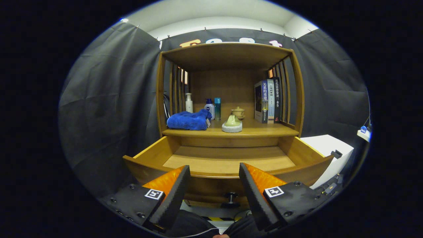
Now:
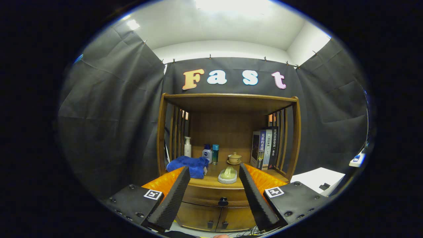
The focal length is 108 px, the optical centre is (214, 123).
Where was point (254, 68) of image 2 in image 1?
[250, 36]
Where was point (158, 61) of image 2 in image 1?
[153, 39]
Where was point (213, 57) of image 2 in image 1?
[208, 29]
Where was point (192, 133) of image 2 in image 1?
[192, 90]
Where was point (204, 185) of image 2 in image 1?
[208, 135]
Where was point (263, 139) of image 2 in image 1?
[265, 88]
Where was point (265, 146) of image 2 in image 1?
[268, 95]
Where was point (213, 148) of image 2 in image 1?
[215, 101]
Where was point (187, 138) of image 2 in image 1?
[188, 94]
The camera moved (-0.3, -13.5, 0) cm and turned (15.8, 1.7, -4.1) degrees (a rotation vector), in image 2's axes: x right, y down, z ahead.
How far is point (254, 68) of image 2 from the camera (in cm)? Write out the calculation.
In image 1: (250, 36)
Lens distortion: too large to triangulate
Estimated depth ≈ 135.2 cm
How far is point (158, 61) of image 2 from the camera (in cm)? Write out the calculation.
In image 1: (153, 39)
Lens distortion: too large to triangulate
Estimated depth ≈ 123.4 cm
